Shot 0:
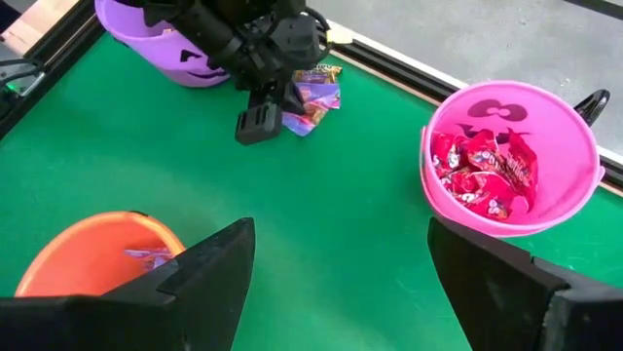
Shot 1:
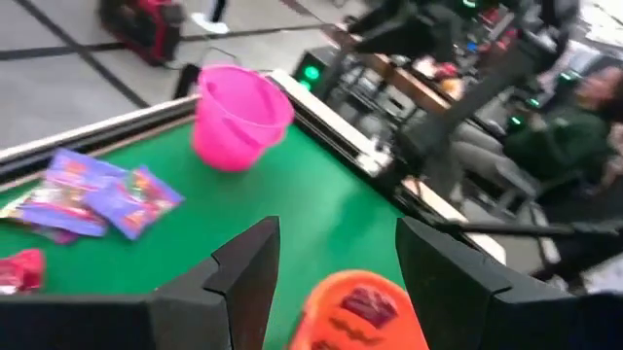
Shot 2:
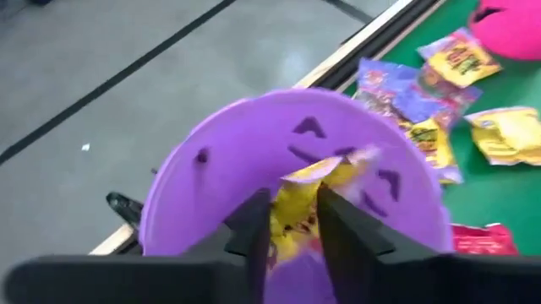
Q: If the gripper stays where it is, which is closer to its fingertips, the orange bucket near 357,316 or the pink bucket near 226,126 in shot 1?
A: orange bucket
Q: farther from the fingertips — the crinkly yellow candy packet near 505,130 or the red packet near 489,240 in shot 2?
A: crinkly yellow candy packet
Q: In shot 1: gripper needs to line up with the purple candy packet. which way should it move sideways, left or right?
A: left
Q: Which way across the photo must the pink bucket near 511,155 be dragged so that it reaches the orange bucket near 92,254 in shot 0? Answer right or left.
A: left
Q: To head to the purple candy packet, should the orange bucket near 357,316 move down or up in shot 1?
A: up
